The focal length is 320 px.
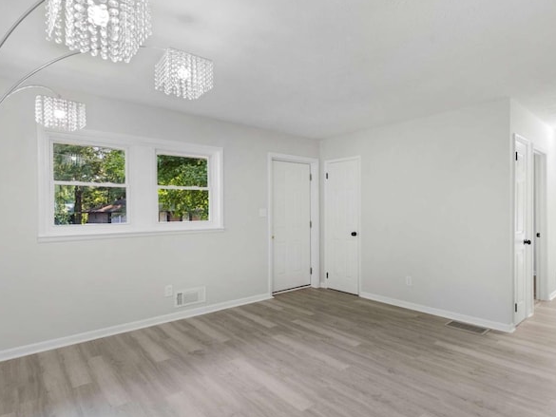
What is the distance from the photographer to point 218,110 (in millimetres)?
3859

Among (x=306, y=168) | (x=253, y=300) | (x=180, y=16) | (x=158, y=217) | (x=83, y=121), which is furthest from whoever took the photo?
(x=306, y=168)

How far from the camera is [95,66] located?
269 cm

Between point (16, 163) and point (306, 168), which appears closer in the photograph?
point (16, 163)

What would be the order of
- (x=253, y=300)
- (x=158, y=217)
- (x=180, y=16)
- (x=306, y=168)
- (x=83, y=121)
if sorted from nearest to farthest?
1. (x=180, y=16)
2. (x=83, y=121)
3. (x=158, y=217)
4. (x=253, y=300)
5. (x=306, y=168)

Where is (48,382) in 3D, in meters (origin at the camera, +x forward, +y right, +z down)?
(2.45, -1.77, 1.35)

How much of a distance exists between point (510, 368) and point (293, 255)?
3167 mm

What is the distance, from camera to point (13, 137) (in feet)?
9.63

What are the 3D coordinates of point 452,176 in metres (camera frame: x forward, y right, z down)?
(3.85, 2.09, -0.38)

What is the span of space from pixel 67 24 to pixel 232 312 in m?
3.54

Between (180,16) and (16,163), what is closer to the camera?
(180,16)

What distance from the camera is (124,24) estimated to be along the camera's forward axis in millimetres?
1254

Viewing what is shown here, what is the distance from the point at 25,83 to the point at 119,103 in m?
0.80

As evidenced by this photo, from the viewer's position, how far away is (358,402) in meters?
2.18

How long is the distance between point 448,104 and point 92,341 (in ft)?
15.0

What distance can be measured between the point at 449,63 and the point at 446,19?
0.69 meters

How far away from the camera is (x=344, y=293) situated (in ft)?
16.4

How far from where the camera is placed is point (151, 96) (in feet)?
11.1

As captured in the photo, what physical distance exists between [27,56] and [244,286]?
336 cm

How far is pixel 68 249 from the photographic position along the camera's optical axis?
319 centimetres

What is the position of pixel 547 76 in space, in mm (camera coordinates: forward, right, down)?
(2876, 2393, -1169)

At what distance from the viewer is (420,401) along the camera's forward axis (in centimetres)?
218
